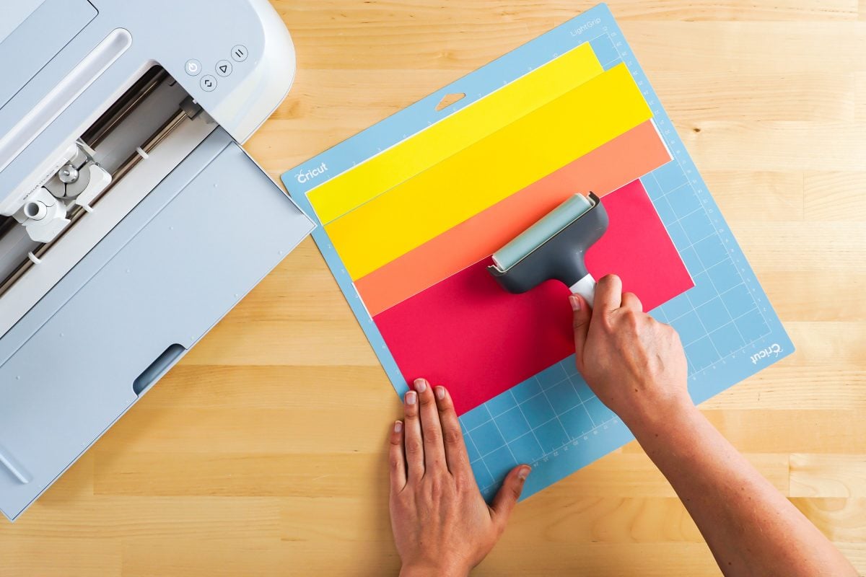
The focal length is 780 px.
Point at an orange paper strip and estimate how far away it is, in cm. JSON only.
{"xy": [514, 217], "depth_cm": 70.6}
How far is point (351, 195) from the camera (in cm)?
70.0
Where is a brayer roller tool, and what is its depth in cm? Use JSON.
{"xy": [554, 249], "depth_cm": 66.9}
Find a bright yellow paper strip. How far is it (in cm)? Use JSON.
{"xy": [488, 170], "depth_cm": 70.4}
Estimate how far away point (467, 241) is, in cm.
70.6
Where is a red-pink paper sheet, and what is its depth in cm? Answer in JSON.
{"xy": [532, 321], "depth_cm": 71.4}
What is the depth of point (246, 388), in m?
0.708
